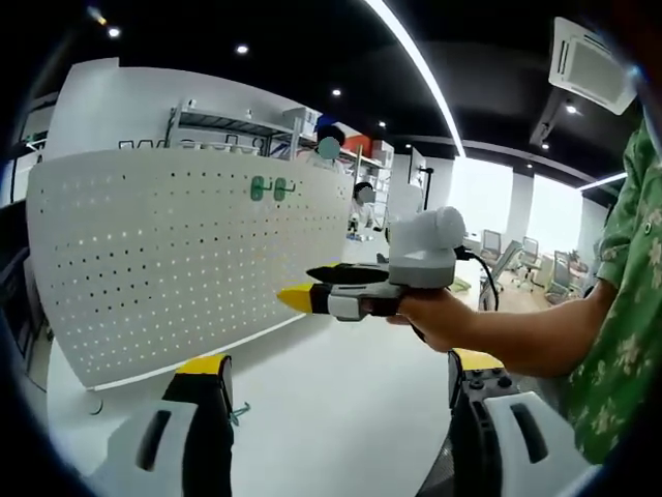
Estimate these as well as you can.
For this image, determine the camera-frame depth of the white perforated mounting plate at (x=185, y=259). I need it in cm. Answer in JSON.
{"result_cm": 28.2}
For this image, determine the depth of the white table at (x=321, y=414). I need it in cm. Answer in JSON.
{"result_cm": 27.6}
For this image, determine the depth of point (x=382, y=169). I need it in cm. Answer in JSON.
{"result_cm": 470.8}
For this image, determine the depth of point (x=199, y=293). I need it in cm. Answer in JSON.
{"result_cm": 31.2}
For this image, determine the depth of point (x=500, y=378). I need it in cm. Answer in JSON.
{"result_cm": 6.3}
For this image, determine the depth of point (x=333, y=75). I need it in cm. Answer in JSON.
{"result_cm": 241.6}
